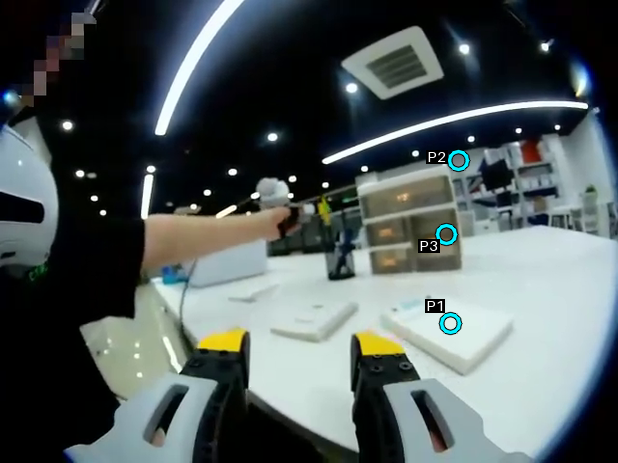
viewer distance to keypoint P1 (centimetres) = 15.0
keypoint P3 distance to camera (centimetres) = 34.5
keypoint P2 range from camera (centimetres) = 371.4
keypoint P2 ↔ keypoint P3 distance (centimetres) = 525.7
